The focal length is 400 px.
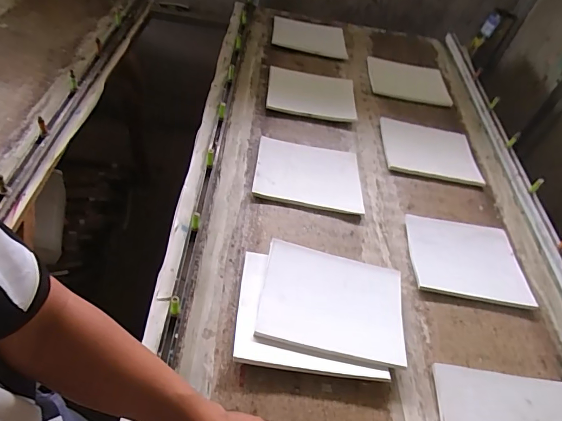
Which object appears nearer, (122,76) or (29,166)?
(29,166)

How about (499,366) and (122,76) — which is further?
(122,76)

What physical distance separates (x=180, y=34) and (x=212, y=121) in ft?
2.828

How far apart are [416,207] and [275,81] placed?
546 millimetres

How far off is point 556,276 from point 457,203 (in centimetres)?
26.4

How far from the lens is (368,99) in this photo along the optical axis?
122.7 centimetres

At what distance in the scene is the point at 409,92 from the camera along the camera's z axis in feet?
4.153

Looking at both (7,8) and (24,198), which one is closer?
(24,198)

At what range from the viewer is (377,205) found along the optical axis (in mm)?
957

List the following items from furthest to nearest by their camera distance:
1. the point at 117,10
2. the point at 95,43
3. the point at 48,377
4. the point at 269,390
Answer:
the point at 117,10 > the point at 95,43 > the point at 269,390 > the point at 48,377

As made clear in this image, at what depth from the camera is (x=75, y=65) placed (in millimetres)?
1045

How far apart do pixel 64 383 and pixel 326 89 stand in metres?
1.021

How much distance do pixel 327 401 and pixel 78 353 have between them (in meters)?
0.415

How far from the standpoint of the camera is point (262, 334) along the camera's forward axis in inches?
26.78

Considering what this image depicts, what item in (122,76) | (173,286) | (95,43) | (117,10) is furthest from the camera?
(122,76)

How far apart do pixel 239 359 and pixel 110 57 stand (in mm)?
891

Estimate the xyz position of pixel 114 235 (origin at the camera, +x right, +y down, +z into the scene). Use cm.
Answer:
(-68.7, 10.3, 159.7)

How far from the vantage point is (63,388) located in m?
0.405

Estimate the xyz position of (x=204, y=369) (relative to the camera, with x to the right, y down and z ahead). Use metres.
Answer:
(-0.127, 0.264, 0.641)

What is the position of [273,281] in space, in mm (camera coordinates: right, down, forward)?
(-15, 137, 754)

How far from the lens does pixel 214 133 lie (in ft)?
3.205

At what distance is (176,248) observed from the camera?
0.787 meters

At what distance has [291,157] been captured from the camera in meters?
0.998
